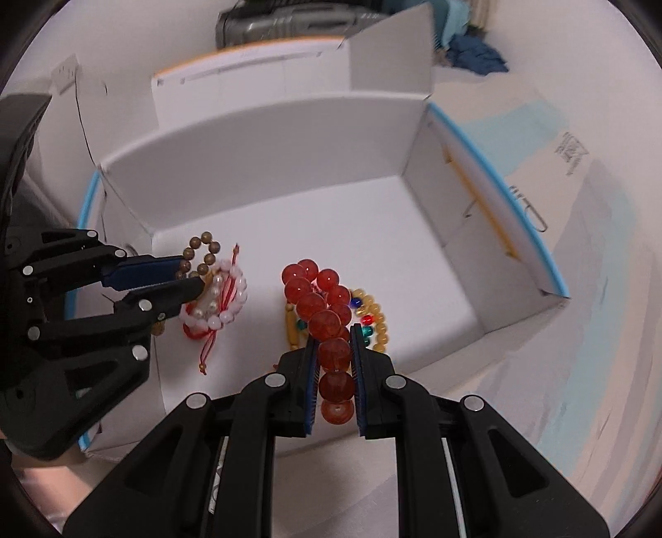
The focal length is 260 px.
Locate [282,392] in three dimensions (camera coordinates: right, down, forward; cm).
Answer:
(-1.7, 3.8, 7.1)

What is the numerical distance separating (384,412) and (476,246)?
0.666 ft

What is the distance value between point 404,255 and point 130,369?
0.832 ft

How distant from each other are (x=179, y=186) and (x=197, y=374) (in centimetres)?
18.4

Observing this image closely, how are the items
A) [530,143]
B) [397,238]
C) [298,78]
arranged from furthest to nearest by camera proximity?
1. [530,143]
2. [298,78]
3. [397,238]

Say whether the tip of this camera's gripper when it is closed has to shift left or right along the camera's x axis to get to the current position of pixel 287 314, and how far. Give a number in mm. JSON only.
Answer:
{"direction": "left", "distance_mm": 45}

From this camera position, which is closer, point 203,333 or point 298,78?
point 203,333

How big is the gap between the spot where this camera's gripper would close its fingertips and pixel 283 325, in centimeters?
10.7

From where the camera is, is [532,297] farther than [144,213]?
No

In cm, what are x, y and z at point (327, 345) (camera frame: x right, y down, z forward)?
(-0.4, 3.1, 10.1)

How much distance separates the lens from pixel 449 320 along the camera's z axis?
0.238 meters

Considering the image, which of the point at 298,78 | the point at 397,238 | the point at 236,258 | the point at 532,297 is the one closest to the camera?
the point at 532,297

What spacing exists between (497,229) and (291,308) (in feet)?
0.637

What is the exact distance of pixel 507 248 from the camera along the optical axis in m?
0.179

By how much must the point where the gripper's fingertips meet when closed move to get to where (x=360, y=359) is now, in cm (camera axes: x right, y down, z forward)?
(0.7, -0.4, -4.0)

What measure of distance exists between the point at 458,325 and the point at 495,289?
0.055 meters

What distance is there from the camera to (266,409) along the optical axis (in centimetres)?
6.2

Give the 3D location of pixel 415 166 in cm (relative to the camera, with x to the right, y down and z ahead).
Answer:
(9.3, -12.4, 27.7)

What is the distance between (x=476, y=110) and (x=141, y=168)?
0.662 meters

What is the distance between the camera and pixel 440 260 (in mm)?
266

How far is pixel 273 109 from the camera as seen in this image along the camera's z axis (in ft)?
0.598

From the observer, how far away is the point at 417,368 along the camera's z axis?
0.217m

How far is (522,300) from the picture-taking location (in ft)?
0.572

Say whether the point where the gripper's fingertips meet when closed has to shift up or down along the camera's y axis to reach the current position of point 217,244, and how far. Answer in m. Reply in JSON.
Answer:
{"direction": "up", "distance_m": 0.053}

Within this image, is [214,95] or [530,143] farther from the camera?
[530,143]

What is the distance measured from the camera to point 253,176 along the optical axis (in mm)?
242

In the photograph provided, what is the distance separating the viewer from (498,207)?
6.94 inches
